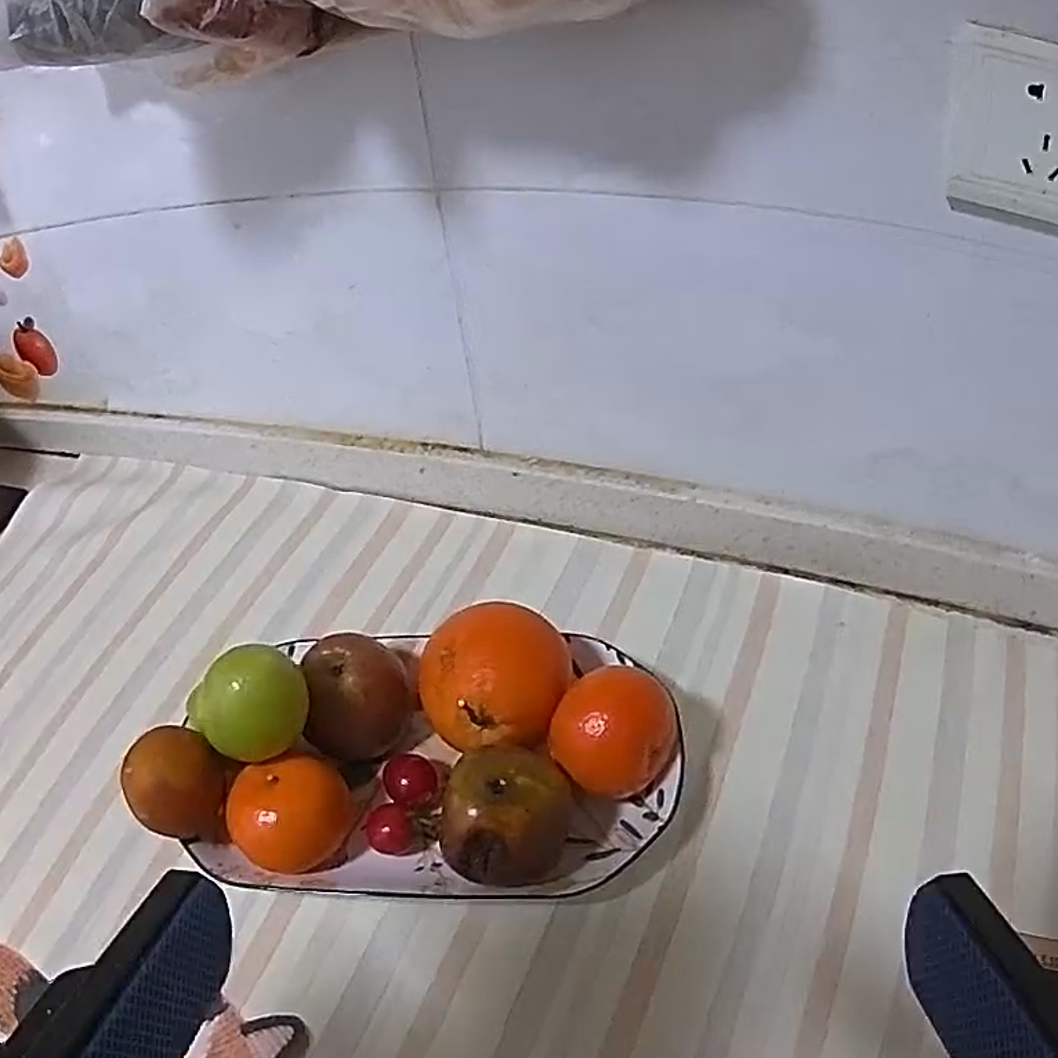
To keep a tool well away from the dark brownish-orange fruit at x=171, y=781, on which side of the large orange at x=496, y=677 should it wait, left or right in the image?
right
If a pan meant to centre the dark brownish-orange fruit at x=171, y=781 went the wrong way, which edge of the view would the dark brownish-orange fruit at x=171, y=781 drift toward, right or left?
left
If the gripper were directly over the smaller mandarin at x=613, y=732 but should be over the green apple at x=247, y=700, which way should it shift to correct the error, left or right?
left
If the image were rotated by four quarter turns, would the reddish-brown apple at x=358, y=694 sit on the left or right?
left
